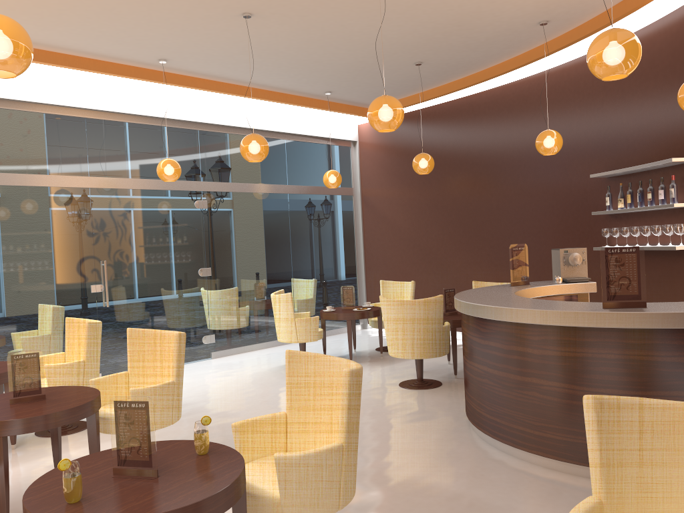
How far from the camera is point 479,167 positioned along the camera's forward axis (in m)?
9.06

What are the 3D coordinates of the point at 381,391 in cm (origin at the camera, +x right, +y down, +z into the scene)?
(43, 145, 639)

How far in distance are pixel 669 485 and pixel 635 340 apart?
1.73 meters

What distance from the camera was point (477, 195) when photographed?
9.12m

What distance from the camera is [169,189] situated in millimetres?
8388

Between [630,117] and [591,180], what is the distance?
920 mm

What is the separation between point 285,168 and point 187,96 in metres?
2.04

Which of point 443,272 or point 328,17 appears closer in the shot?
point 328,17

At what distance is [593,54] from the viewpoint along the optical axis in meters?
3.46

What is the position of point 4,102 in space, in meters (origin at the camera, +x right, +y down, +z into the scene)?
(-3.96, -1.81, 6.94)

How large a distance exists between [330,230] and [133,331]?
239 inches

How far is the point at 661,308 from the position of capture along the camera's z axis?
3.65m

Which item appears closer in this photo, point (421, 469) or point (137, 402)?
point (137, 402)

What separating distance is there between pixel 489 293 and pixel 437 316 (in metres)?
1.10

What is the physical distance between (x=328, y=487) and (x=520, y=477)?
1772 millimetres

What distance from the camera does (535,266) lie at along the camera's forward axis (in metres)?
8.31

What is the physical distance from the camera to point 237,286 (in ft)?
30.0

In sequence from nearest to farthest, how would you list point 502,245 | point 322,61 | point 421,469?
1. point 421,469
2. point 322,61
3. point 502,245

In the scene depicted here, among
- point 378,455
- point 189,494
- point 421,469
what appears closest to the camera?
point 189,494

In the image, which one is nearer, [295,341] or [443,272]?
[295,341]

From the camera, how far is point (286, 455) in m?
2.65

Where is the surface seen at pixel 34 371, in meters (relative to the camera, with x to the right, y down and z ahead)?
(-2.02, 0.75, 3.90)

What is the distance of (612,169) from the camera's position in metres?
7.05
